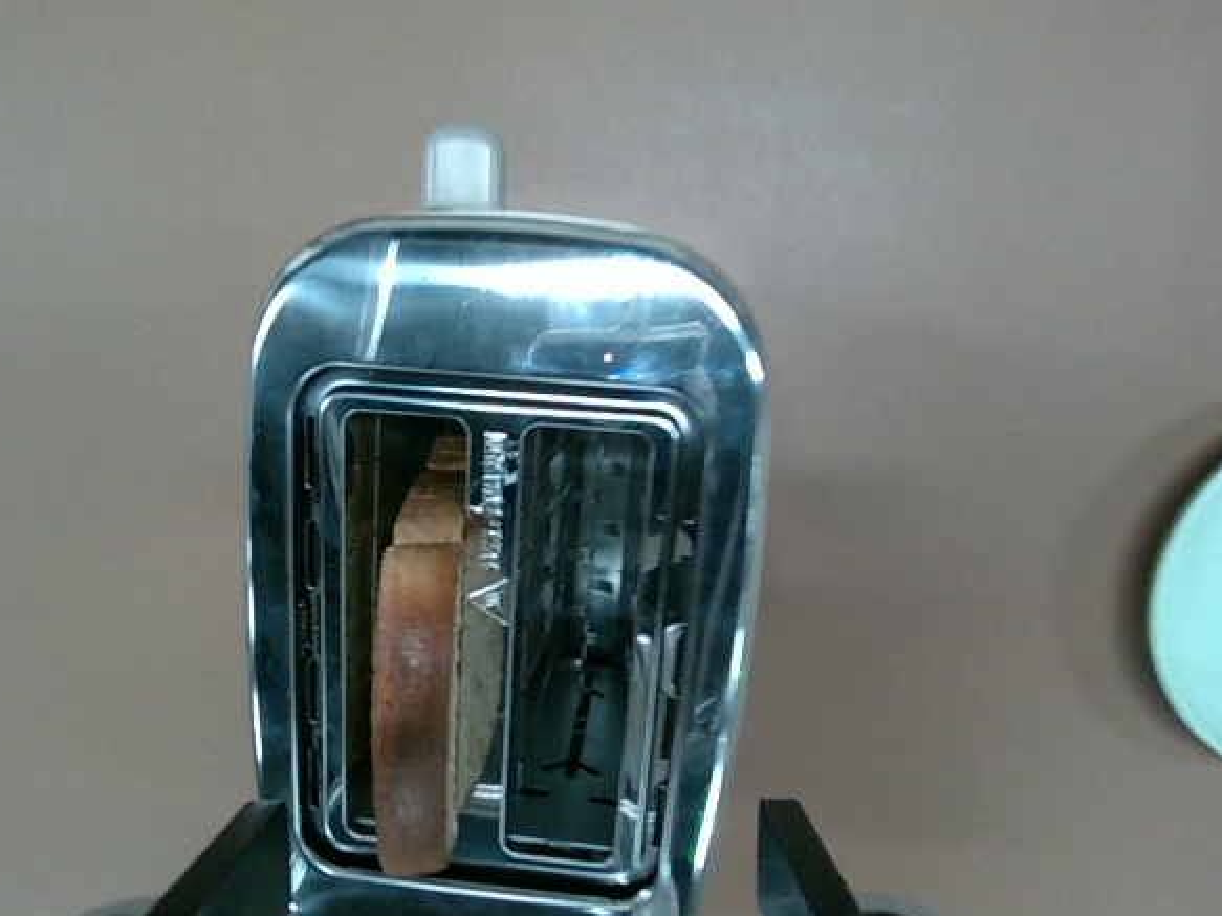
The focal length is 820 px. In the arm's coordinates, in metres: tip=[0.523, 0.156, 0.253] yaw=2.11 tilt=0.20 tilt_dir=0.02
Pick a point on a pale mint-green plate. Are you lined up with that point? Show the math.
Pale mint-green plate: at (1195, 581)
Going straight down, the gripper lands at: (586, 584)
Gap right in the image ≈ 0.289 m
Gap up in the image ≈ -0.037 m
Image right, in the arm's axes = (cos(yaw), sin(yaw)) = (cos(2.11), sin(2.11)) = (-0.513, 0.858)
Image up, in the arm's axes = (-sin(yaw), cos(yaw)) = (-0.858, -0.513)
Move = gap right * image right + gap up * image up = 0.289 * (-0.513, 0.858) + (-0.037) * (-0.858, -0.513) = (-0.117, 0.267) m
New position = tip + move = (0.523, 0.156) + (-0.117, 0.267) = (0.406, 0.423) m
Length of the move = sqrt((-0.117)^2 + 0.267^2) = 0.292 m
Lined up (within 0.02 m)? 0.292 >= 0.02, so no
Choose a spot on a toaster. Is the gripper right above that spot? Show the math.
Toaster: at (581, 357)
Going straight down, the gripper lands at: (586, 584)
Gap right in the image ≈ 0.005 m
Gap up in the image ≈ 0.086 m
Image right, in the arm's axes = (cos(yaw), sin(yaw)) = (cos(2.11), sin(2.11)) = (-0.513, 0.858)
Image up, in the arm's axes = (-sin(yaw), cos(yaw)) = (-0.858, -0.513)
Move = gap right * image right + gap up * image up = 0.005 * (-0.513, 0.858) + 0.086 * (-0.858, -0.513) = (-0.076, -0.040) m
New position = tip + move = (0.523, 0.156) + (-0.076, -0.040) = (0.447, 0.116) m
Length of the move = sqrt((-0.076)^2 + (-0.040)^2) = 0.086 m
Lined up (within 0.02 m)? 0.086 >= 0.02, so no
